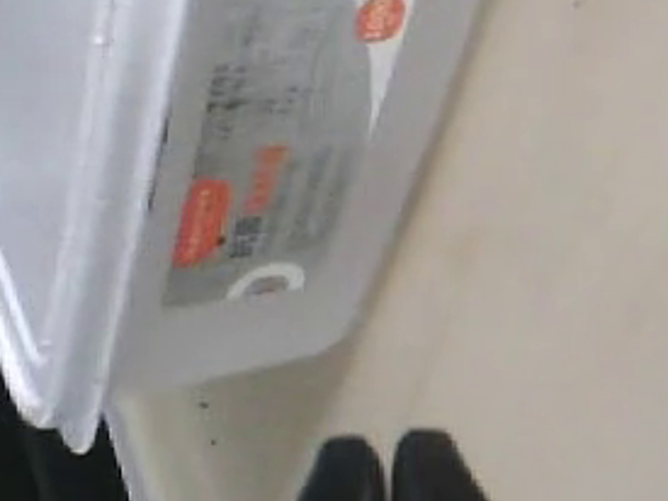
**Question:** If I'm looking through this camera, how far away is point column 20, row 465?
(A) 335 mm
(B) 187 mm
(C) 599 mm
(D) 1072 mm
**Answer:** (A) 335 mm

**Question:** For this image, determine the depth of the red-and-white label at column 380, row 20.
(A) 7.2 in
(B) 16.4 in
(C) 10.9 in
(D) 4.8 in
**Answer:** (A) 7.2 in

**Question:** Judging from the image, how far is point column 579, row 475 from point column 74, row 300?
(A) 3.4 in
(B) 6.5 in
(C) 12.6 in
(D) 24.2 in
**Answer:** (A) 3.4 in

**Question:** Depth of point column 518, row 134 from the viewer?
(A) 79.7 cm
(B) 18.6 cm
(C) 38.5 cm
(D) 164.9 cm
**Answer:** (B) 18.6 cm

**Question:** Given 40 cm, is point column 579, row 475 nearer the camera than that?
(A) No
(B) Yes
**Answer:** (B) Yes

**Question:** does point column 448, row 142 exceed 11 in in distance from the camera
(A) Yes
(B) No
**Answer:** (B) No

